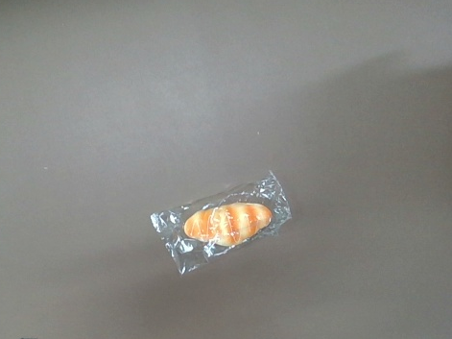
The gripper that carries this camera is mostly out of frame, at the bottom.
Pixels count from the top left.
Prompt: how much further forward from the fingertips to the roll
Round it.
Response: About 0.39 m.

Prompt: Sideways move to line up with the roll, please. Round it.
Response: 0.10 m right to line up with the roll.

